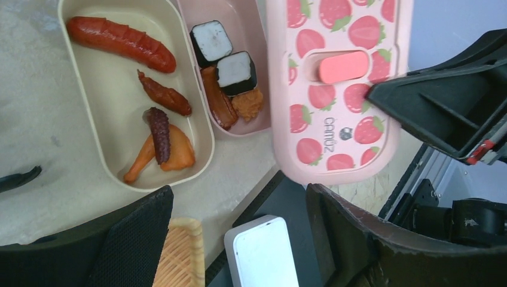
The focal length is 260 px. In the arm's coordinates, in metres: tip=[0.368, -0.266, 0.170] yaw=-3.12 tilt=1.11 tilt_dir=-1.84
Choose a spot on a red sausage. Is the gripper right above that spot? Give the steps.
Red sausage: pixel (119, 43)
Going straight down, the gripper lands at: (176, 190)
Error right in the picture ~ -0.070 m
Error up in the picture ~ 0.134 m
Picture right, in the arm's axes = (cos(yaw), sin(yaw)) = (cos(-3.12), sin(-3.12)) = (-1.000, -0.022)
Picture up, in the arm's axes = (-sin(yaw), cos(yaw)) = (0.022, -1.000)
Move = error right * picture right + error up * picture up = -0.070 * (-1.000, -0.022) + 0.134 * (0.022, -1.000) = (0.073, -0.132) m
Goal = tip + move = (0.368, -0.266) + (0.073, -0.132) = (0.441, -0.398) m
Distance to move = sqrt(0.073**2 + (-0.132)**2) = 0.151 m
Lined up (within 0.02 m)? 0.151 >= 0.02, so no
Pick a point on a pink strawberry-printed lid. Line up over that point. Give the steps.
Pink strawberry-printed lid: pixel (335, 89)
Going straight down, the gripper lands at: (176, 190)
Error right in the picture ~ 0.069 m
Error up in the picture ~ 0.072 m
Picture right, in the arm's axes = (cos(yaw), sin(yaw)) = (cos(-3.12), sin(-3.12)) = (-1.000, -0.022)
Picture up, in the arm's axes = (-sin(yaw), cos(yaw)) = (0.022, -1.000)
Move = error right * picture right + error up * picture up = 0.069 * (-1.000, -0.022) + 0.072 * (0.022, -1.000) = (-0.067, -0.074) m
Goal = tip + move = (0.368, -0.266) + (-0.067, -0.074) = (0.301, -0.340) m
Distance to move = sqrt((-0.067)**2 + (-0.074)**2) = 0.100 m
Lined up already (within 0.02 m)? 0.100 >= 0.02, so no
